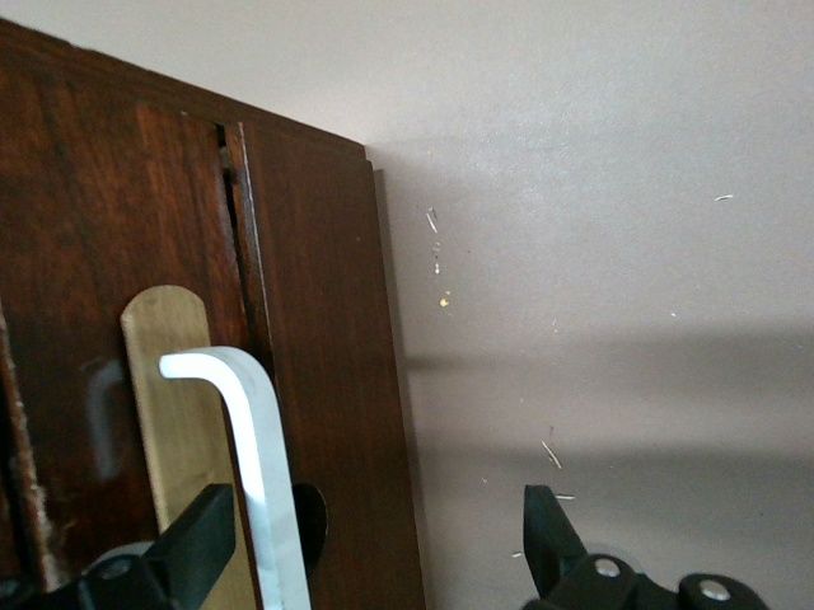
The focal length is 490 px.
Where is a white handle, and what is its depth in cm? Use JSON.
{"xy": [230, 369], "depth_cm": 14.2}
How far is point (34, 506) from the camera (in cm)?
11.7
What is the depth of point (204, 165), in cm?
17.1
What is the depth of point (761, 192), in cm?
20.7
